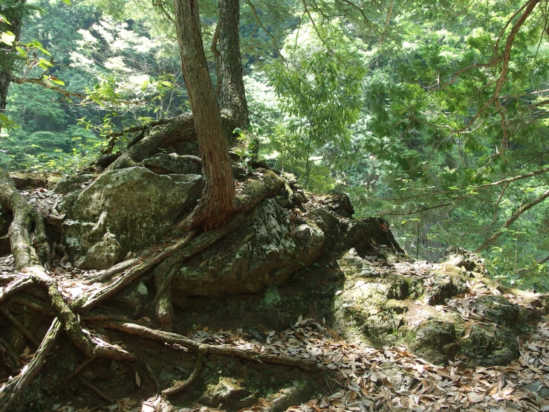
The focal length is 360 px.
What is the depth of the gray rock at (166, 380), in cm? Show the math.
Edge pixels: (164, 370), (164, 389)
True span ~ 15.0 cm
Apparent span = 389 - 370 = 19 px
Depth = focal length * true span / apparent span = 360 * 15.0 / 19 = 284.2 cm
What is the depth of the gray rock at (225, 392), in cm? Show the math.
Edge pixels: (198, 402), (242, 382)
True span ~ 37.7 cm
Apparent span = sqrt((242 - 198)**2 + (402 - 382)**2) = 48 px
Depth = focal length * true span / apparent span = 360 * 37.7 / 48 = 282.8 cm
